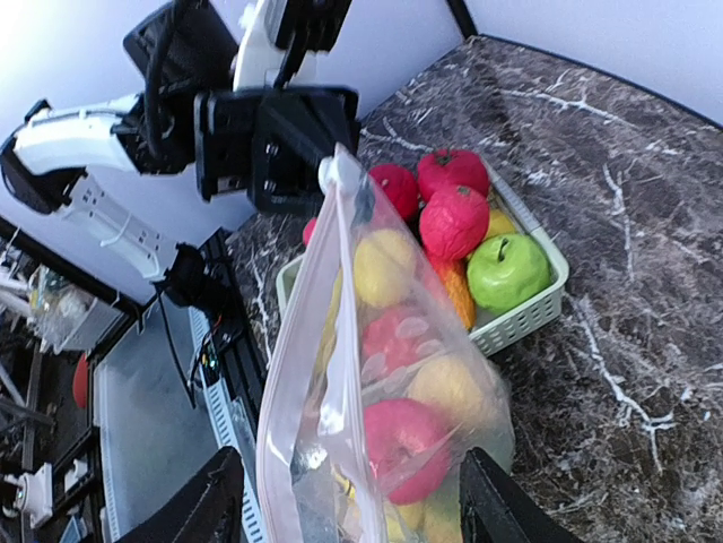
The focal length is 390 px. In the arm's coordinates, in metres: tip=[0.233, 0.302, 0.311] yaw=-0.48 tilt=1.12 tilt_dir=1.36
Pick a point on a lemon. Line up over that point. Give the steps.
Lemon: pixel (385, 263)
Going straight down, the gripper lands at: (506, 485)
Offset right in the image ≈ 0.000 m
Offset up in the image ≈ 0.085 m
Image right, in the arm's axes = (cos(yaw), sin(yaw)) = (cos(-0.48), sin(-0.48)) = (0.887, -0.462)
Image up, in the arm's axes = (-sin(yaw), cos(yaw)) = (0.462, 0.887)
Move = offset right · image right + offset up · image up = 0.000 · (0.887, -0.462) + 0.085 · (0.462, 0.887) = (0.039, 0.075) m
Target = tip + move = (0.233, 0.302) + (0.039, 0.075) = (0.272, 0.377) m
Distance to move = √(0.039² + 0.075²) = 0.085 m
Lined up before moving (within 0.02 m)? 0.085 ≥ 0.02, so no
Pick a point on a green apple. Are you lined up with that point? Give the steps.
Green apple: pixel (508, 270)
Going straight down, the gripper lands at: (506, 485)
Offset right in the image ≈ 0.043 m
Offset up in the image ≈ 0.168 m
Image right, in the arm's axes = (cos(yaw), sin(yaw)) = (cos(-0.48), sin(-0.48)) = (0.887, -0.462)
Image up, in the arm's axes = (-sin(yaw), cos(yaw)) = (0.462, 0.887)
Move = offset right · image right + offset up · image up = 0.043 · (0.887, -0.462) + 0.168 · (0.462, 0.887) = (0.116, 0.129) m
Target = tip + move = (0.233, 0.302) + (0.116, 0.129) = (0.349, 0.431) m
Distance to move = √(0.116² + 0.129²) = 0.173 m
Lined up (within 0.02 m)? 0.173 ≥ 0.02, so no
